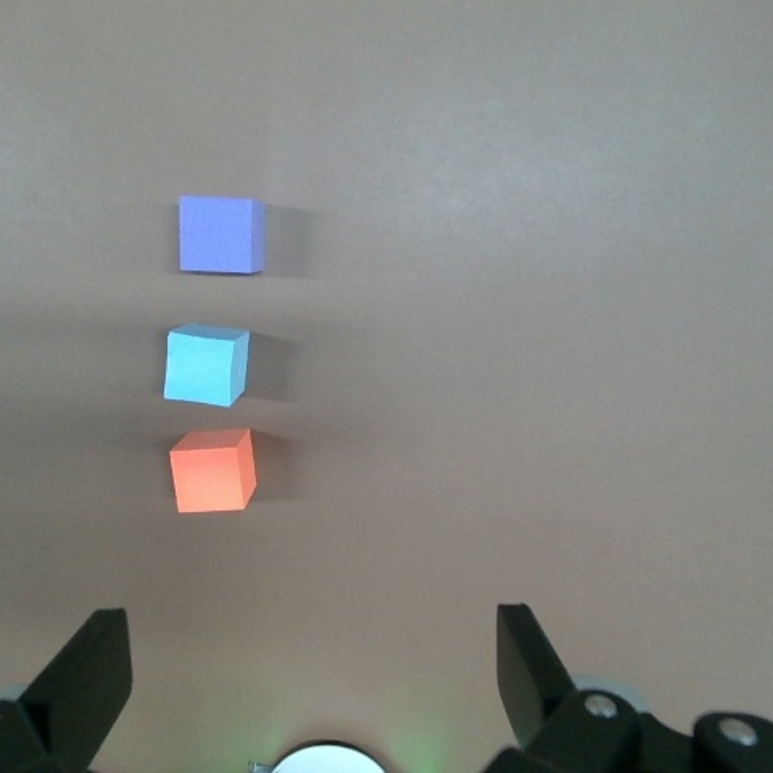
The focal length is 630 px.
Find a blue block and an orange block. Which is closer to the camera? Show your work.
Blue block: pixel (219, 229), depth ≈ 50.7 cm
Orange block: pixel (213, 462), depth ≈ 55.9 cm
Compare the depths: 50.7 < 55.9
Answer: blue block
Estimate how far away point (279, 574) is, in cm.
64.7
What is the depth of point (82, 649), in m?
0.127
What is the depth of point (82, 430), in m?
0.617
